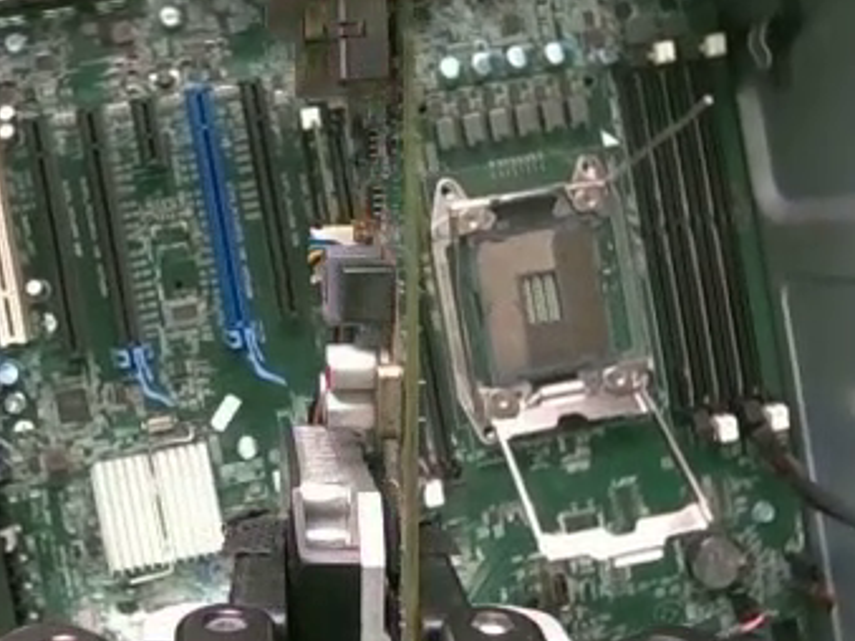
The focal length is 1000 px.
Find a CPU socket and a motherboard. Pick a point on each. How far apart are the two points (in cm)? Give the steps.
CPU socket: pixel (546, 314), depth: about 38.3 cm
Motherboard: pixel (152, 266), depth: about 37.5 cm
Difference across the image: about 15.2 cm
Depth difference = 38.3 - 37.5 = 0.8 cm
Straight-line distance = sqrt(difference across the image^2 + depth difference^2) = sqrt(15.2^2 + 0.8^2) = 15.2 cm
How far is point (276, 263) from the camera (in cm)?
37.2
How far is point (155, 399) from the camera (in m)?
0.374
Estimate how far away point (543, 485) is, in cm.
38.4
